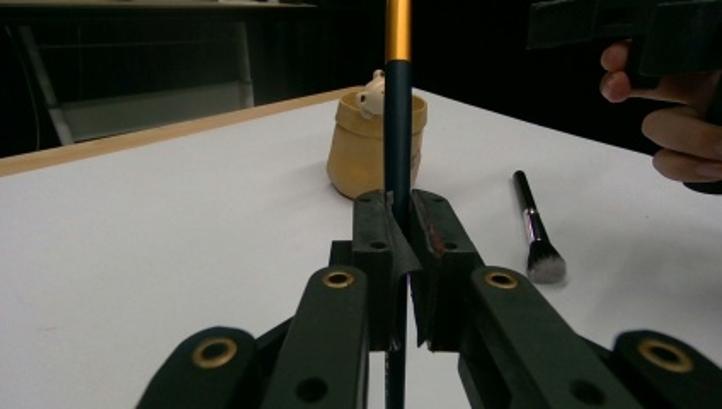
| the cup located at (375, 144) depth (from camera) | 29.1 cm |
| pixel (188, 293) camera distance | 22.3 cm |
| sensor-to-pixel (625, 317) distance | 22.7 cm |
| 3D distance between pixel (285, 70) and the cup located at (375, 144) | 194.5 cm |
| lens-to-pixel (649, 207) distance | 34.2 cm |
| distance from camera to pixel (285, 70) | 205.3 cm |
